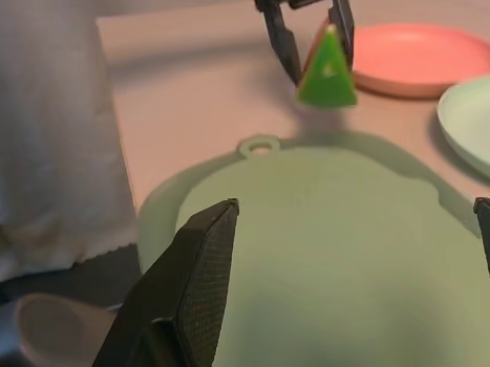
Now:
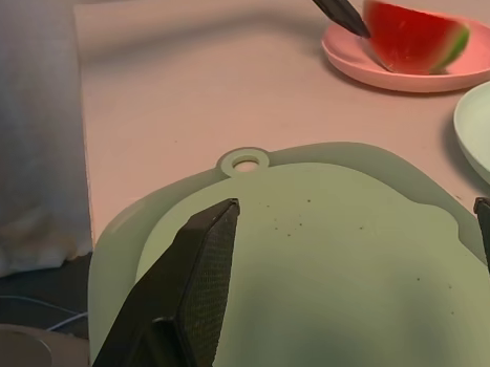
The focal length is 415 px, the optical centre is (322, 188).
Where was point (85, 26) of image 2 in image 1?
[108, 37]
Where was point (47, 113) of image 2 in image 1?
[61, 121]
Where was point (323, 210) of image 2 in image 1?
[328, 183]
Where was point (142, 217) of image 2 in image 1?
[176, 189]
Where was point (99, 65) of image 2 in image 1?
[124, 70]
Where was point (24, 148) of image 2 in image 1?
[39, 154]
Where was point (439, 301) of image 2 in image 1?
[424, 251]
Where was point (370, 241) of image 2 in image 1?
[368, 207]
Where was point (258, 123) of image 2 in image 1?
[269, 117]
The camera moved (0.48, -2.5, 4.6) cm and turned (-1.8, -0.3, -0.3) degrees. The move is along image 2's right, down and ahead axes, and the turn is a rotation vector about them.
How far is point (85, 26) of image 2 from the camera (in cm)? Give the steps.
Same point in image 1: (108, 37)
Lens distortion: small
Without the rotation = (108, 37) rotated by (1.8, 0.3, 0.3) degrees = (109, 21)
Parallax in x = 109 - 85 = 24 px
Pixels from centre = 109 - 322 = -213 px
Depth = (focal length * move right - pixels from centre * move ahead) / parallax = (415 * 0.48 - (-213) * 4.6) / 24 = (199.2 - (-979.8)) / 24 = 1179 / 24 = 49.1 cm
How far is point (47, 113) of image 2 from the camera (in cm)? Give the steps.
Same point in image 1: (61, 121)
Lens distortion: small
Without the rotation = (61, 121) rotated by (1.8, 0.3, 0.3) degrees = (63, 106)
Parallax in x = 63 - 47 = 16 px
Pixels from centre = 63 - 322 = -259 px
Depth = (focal length * move right - pixels from centre * move ahead) / parallax = (415 * 0.48 - (-259) * 4.6) / 16 = (199.2 - (-1191.4)) / 16 = 1390.6 / 16 = 86.9 cm
